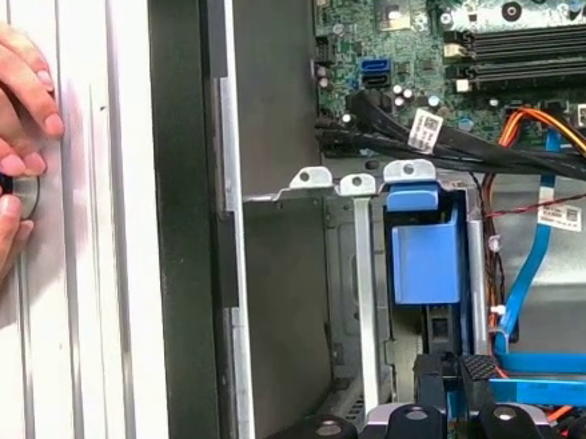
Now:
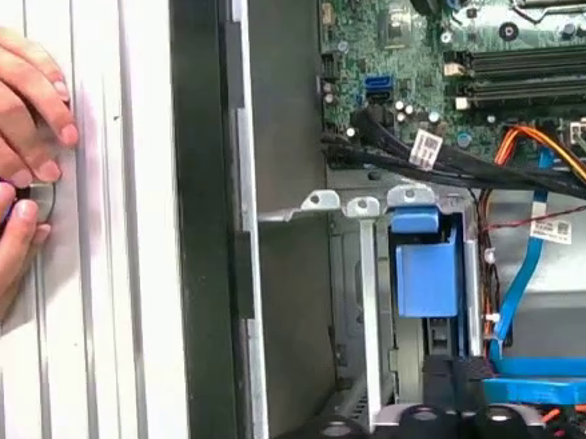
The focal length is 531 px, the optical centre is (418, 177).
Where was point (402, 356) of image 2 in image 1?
[399, 350]
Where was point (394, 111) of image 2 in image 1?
[392, 95]
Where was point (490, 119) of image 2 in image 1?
[493, 102]
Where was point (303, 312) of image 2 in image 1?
[297, 307]
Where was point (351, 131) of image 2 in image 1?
[347, 117]
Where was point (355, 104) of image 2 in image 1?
[351, 89]
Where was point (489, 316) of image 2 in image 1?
[494, 308]
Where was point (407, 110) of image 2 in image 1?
[406, 94]
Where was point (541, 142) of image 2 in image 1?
[547, 124]
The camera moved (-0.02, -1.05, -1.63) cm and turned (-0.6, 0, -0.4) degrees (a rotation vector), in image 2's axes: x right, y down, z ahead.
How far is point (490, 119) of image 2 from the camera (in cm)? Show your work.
Match in image 1: (493, 102)
Lens distortion: small
Corrected for the turn = (493, 102) rotated by (0.6, 0, 0.4) degrees = (494, 97)
Shift in y = 97 − 119 = -22 px
Pixels from centre = 97 − 177 = -80 px
Depth = (focal length × move down − pixels from centre × move ahead) ÷ shift = (531 × (-1.05) − (-80) × (-1.63)) ÷ (-22) = (-557.55 − 130.4) ÷ (-22) = -687.95 ÷ (-22) = 31.3 cm
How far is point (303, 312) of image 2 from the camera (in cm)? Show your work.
Match in image 1: (297, 307)
Lens distortion: small
Corrected for the turn = (297, 307) rotated by (0.6, 0, 0.4) degrees = (296, 300)
Shift in y = 300 − 312 = -12 px
Pixels from centre = 300 − 177 = 123 px
Depth = (focal length × move down − pixels from centre × move ahead) ÷ shift = (531 × (-1.05) − 123 × (-1.63)) ÷ (-12) = (-557.55 − (-200.49)) ÷ (-12) = -357.06 ÷ (-12) = 29.8 cm
